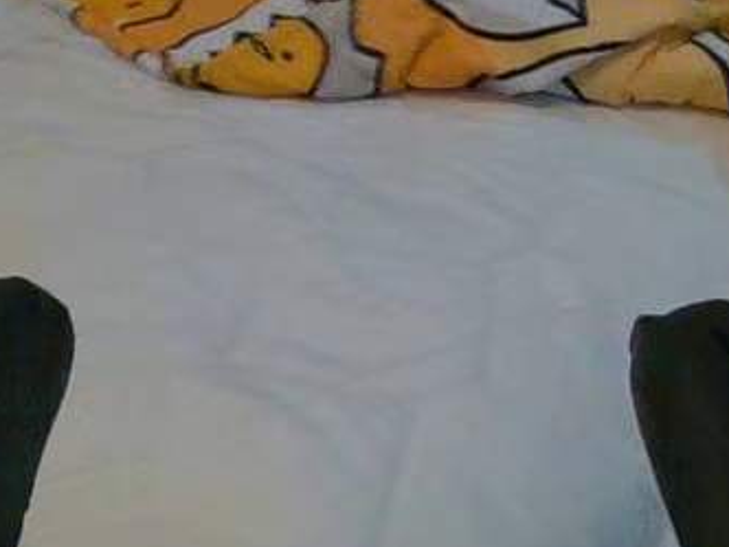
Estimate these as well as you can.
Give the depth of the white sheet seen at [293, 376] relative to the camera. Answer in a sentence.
In this image, the depth of the white sheet seen at [293, 376] is roughly 16.8 inches.
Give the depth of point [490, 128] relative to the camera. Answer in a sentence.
In this image, the depth of point [490, 128] is roughly 24.0 inches.
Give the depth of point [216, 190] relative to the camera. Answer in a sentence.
In this image, the depth of point [216, 190] is roughly 21.8 inches.
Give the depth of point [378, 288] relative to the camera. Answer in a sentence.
In this image, the depth of point [378, 288] is roughly 18.8 inches.
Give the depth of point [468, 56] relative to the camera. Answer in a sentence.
In this image, the depth of point [468, 56] is roughly 24.6 inches.
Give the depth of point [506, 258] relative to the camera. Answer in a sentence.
In this image, the depth of point [506, 258] is roughly 19.6 inches.
